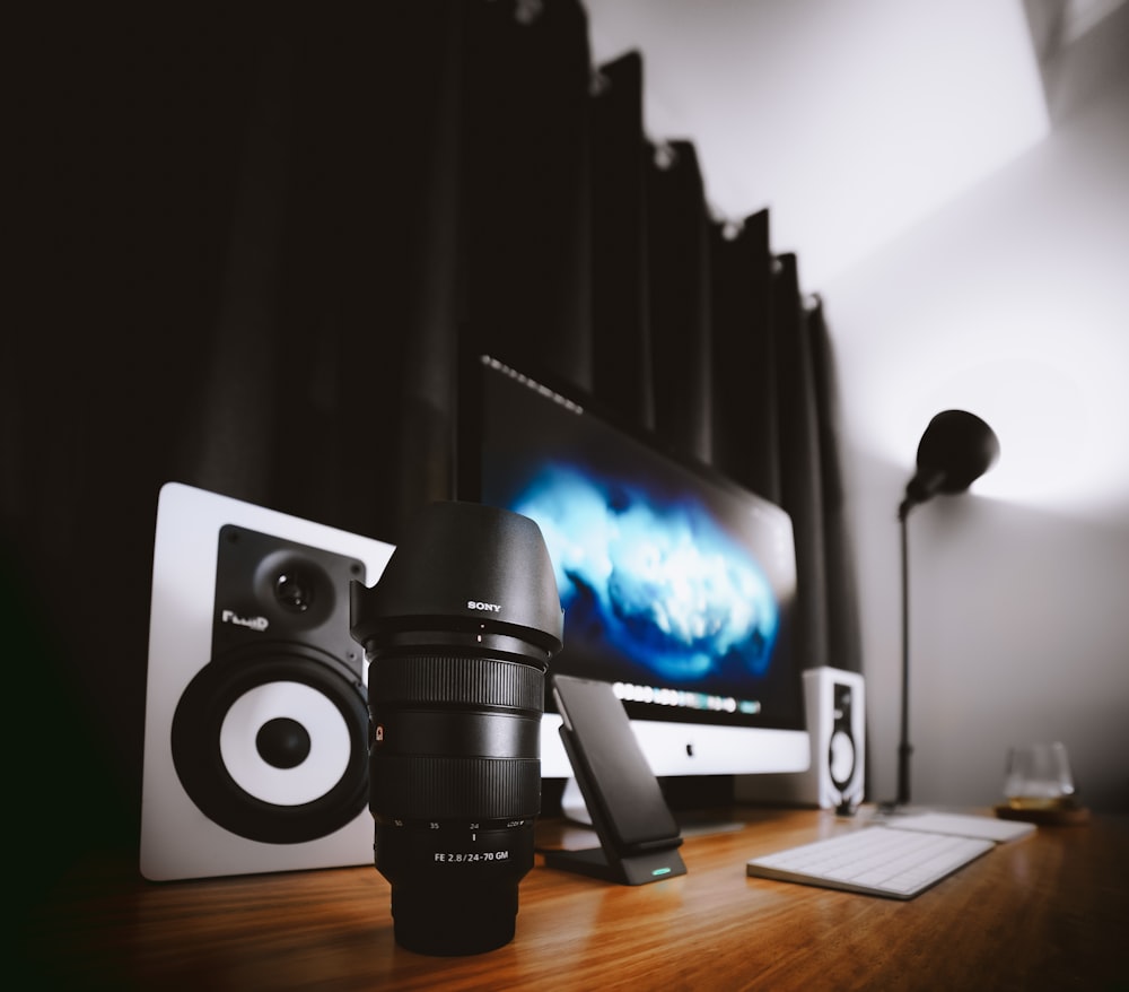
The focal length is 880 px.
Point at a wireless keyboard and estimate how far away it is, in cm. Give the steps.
Location: (874, 860)
Edges: (745, 869), (994, 846)
Apparent size = √((994 - 745)² + (869 - 846)²) = 250 px
Actual size ≈ 19.3 cm
Depth = focal length · actual size / apparent size = 880 · 19.3 / 250 = 67.9 cm
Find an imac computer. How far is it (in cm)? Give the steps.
Location: (646, 574)
Edges: (480, 354), (791, 771)
Apparent size = √((791 - 480)² + (771 - 354)²) = 520 px
Actual size ≈ 54.5 cm
Depth = focal length · actual size / apparent size = 880 · 54.5 / 520 = 92.2 cm
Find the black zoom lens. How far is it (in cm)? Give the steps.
Location: (456, 720)
Edges: (449, 954), (466, 506)
Apparent size = √((466 - 449)² + (954 - 506)²) = 448 px
Actual size ≈ 22.6 cm
Depth = focal length · actual size / apparent size = 880 · 22.6 / 448 = 44.4 cm
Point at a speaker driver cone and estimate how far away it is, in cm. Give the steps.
Location: (273, 745)
Edges: (190, 684), (364, 808)
Apparent size = √((364 - 190)² + (808 - 684)²) = 214 px
Actual size ≈ 14.8 cm
Depth = focal length · actual size / apparent size = 880 · 14.8 / 214 = 60.9 cm
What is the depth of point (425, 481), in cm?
97.5
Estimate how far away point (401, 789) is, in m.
0.439
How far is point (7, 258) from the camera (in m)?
0.787
